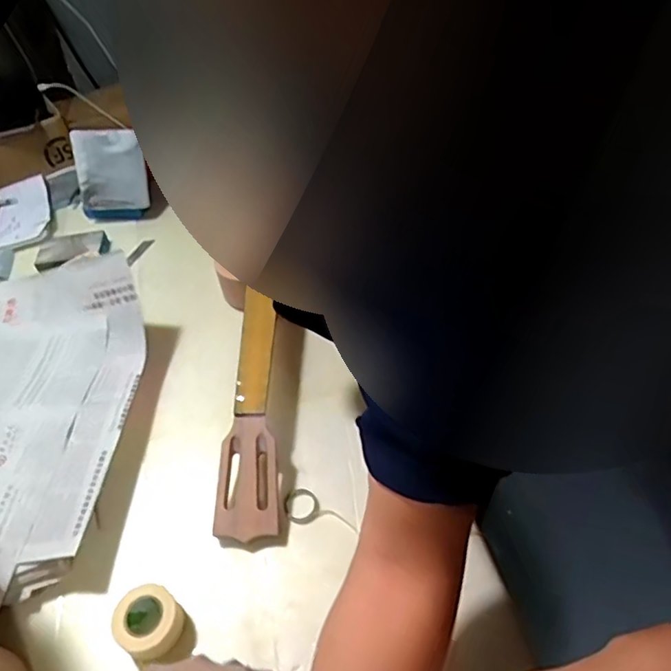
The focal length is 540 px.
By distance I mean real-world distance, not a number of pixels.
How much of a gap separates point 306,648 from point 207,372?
0.341 meters

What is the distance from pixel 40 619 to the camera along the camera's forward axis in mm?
513

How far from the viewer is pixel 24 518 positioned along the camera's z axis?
1.784ft

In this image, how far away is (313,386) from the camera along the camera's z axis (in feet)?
2.145

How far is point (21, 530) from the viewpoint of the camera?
53.6cm

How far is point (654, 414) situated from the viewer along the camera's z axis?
110.2cm

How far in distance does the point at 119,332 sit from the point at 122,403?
11.0 cm

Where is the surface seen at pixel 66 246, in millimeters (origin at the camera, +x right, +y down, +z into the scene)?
(-427, -141, 857)

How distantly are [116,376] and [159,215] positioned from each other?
15.11 inches

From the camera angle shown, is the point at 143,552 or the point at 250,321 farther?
the point at 250,321

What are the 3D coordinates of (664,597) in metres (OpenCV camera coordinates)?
(0.645, 0.513, 1.059)

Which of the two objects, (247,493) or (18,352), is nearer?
(247,493)

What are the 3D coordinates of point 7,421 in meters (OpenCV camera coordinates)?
(-0.379, 0.100, 0.624)

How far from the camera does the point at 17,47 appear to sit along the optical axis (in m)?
1.229

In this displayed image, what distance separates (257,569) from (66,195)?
768 mm

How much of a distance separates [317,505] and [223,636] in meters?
0.148

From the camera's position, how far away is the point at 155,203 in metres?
0.926

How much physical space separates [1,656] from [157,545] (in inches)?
5.98

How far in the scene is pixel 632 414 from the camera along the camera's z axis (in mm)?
1115

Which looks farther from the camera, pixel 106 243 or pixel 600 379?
pixel 600 379

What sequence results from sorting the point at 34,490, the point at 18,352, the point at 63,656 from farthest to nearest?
the point at 18,352 → the point at 34,490 → the point at 63,656

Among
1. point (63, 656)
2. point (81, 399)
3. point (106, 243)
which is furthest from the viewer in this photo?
point (106, 243)

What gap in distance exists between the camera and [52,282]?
0.731m
